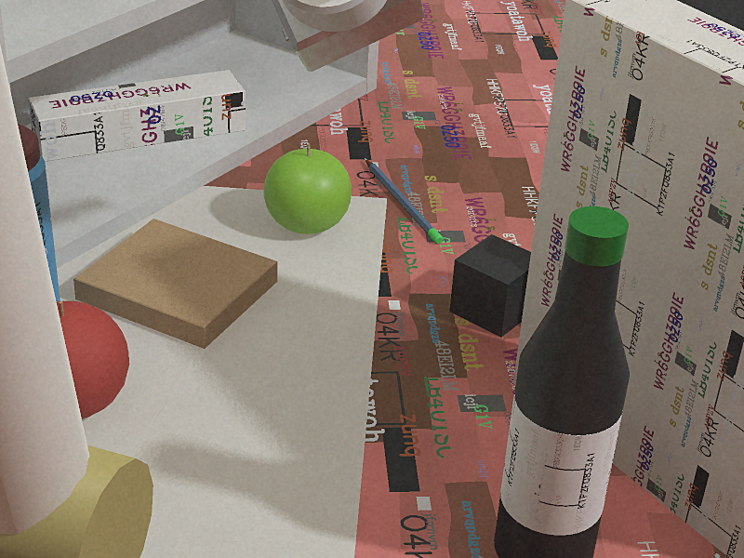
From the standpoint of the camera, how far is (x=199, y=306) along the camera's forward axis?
3.081ft

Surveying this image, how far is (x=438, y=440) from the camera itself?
0.863 m

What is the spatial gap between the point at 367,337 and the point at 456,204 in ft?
0.677

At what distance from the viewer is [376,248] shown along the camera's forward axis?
3.441 ft

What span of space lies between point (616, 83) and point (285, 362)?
0.319 meters

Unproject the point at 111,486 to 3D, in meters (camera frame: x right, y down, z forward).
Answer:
(-0.106, 0.084, 0.531)

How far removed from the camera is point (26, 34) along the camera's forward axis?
92.3 cm

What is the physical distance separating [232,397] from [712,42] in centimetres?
39.3

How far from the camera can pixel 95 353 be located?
824mm

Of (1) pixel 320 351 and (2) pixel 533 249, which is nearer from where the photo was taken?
(2) pixel 533 249

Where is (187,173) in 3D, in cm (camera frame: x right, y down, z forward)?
(-15.6, -8.9, 110.1)

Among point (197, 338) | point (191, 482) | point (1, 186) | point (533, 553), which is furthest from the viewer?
point (197, 338)

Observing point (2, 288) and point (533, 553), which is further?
point (533, 553)

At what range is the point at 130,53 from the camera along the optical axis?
4.039 feet

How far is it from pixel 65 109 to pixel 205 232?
169mm

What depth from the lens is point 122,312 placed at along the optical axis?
0.954 m

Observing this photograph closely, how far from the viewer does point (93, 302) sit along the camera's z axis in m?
0.964
